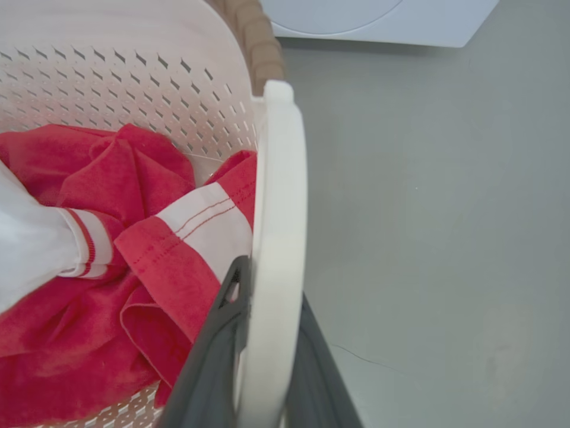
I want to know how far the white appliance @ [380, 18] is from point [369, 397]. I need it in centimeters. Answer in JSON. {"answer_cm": 26.0}
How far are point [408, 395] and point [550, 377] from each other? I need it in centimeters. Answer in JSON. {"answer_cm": 9.6}
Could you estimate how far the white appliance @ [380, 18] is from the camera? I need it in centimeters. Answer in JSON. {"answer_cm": 19.9}
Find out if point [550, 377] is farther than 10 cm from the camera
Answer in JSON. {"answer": true}
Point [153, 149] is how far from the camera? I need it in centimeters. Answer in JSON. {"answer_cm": 18.0}
